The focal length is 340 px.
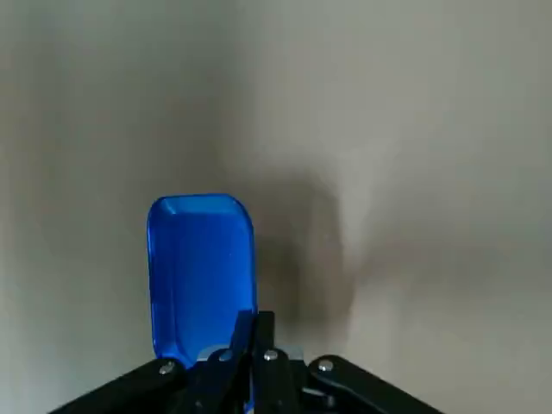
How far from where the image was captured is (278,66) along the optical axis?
0.184m

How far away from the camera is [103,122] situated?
0.251 metres

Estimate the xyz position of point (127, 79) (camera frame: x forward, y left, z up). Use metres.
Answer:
(0.234, 0.106, 0.091)

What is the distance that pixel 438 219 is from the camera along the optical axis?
160mm

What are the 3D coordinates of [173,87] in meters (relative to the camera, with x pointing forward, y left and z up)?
(0.217, 0.067, 0.079)

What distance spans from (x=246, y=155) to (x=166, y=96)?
0.239ft

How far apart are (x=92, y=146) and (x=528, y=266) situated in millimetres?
289

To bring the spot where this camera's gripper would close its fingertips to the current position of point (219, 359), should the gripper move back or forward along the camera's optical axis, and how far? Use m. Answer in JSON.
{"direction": "back", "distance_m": 0.049}

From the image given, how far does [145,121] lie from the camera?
232 millimetres

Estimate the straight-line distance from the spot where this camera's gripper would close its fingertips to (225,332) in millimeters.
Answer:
26

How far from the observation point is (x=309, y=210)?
0.188 meters

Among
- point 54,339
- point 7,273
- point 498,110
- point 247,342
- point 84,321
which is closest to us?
point 247,342

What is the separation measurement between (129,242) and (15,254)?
16.6cm

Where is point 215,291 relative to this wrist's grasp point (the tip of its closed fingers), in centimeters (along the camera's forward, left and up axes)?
(1.7, 2.4, 1.2)

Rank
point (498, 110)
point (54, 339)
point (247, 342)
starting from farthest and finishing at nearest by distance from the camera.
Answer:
point (54, 339) → point (498, 110) → point (247, 342)

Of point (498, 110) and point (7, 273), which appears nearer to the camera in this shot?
point (498, 110)

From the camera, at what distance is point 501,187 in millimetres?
147

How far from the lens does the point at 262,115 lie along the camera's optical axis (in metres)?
0.192

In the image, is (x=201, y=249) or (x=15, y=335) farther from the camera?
(x=15, y=335)

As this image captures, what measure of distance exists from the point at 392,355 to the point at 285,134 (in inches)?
5.29

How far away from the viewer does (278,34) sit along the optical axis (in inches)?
7.13

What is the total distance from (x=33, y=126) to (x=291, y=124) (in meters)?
0.246

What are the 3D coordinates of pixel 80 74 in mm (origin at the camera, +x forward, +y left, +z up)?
(254, 151, 103)

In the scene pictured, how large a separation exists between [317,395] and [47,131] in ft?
0.993

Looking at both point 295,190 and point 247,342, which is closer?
point 247,342

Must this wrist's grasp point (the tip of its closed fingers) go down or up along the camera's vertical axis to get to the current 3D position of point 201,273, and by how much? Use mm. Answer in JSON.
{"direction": "up", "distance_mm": 21}

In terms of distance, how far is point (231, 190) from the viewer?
208 mm
